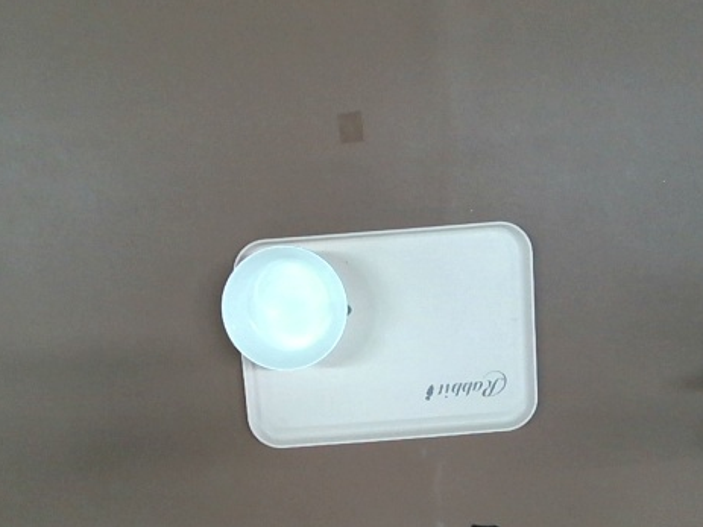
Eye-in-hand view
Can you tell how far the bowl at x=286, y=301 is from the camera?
approx. 59.1 cm
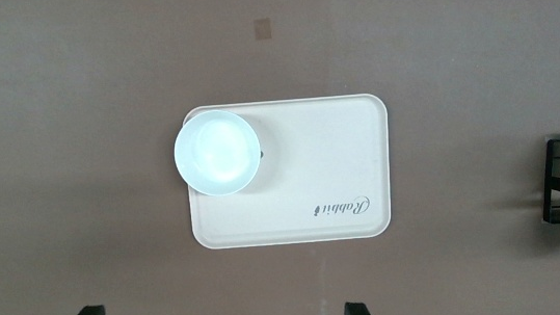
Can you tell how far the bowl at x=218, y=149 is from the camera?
approx. 59.1 cm
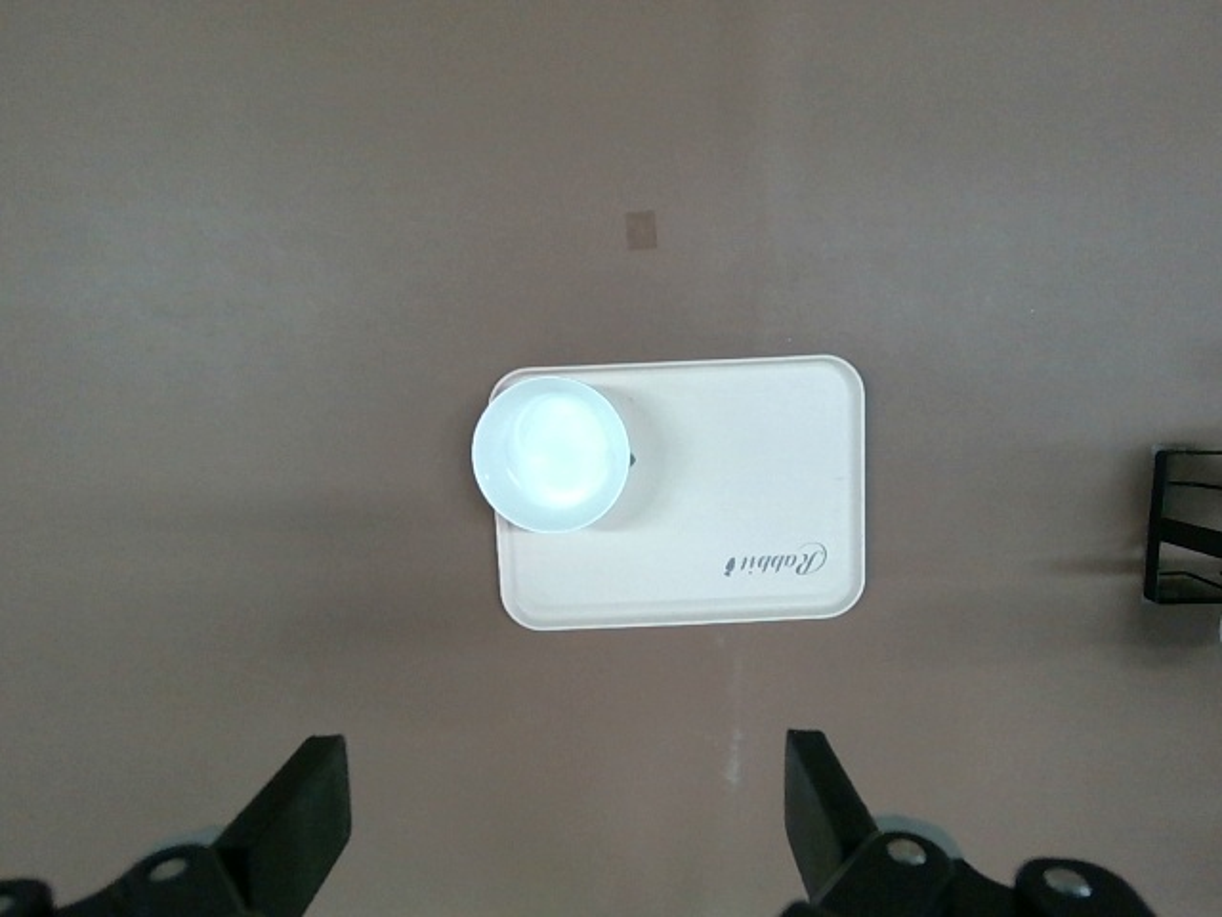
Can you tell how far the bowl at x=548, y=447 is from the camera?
approx. 59.2 cm
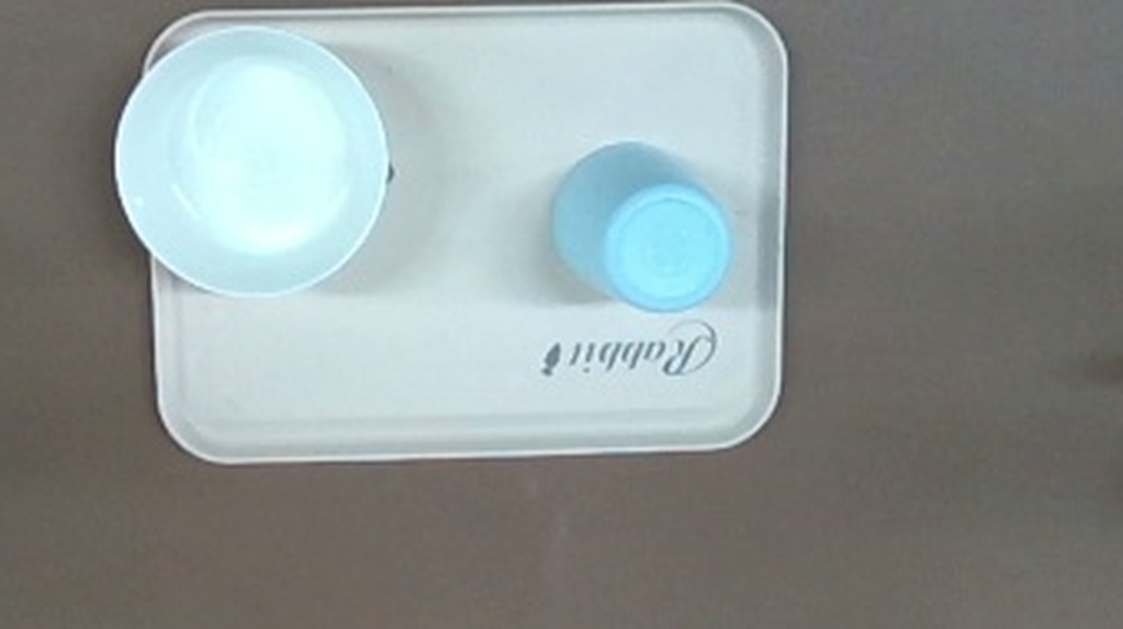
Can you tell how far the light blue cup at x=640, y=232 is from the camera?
approx. 53.7 cm
